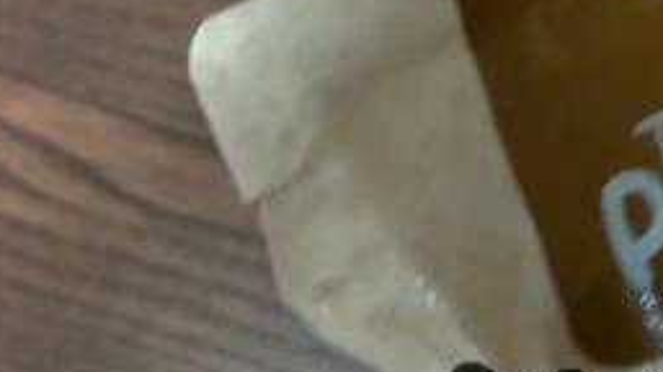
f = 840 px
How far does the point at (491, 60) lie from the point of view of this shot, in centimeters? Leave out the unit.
11.7
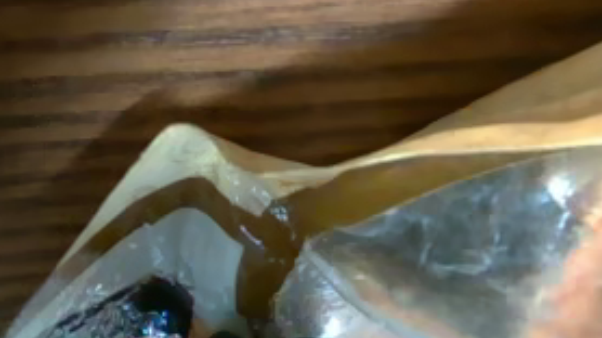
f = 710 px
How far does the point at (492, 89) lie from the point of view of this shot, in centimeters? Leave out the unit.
7.6
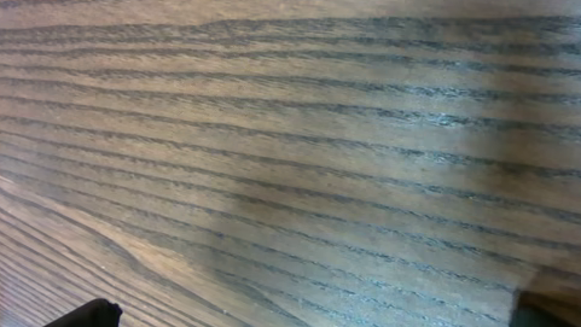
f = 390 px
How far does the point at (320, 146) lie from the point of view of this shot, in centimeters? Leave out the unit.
10.6
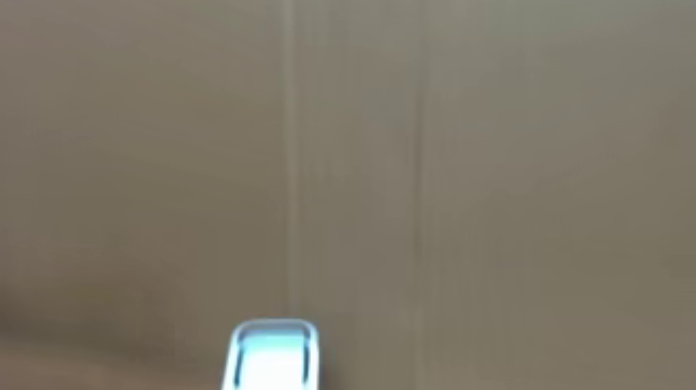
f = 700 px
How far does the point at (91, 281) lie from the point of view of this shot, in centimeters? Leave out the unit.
88.3
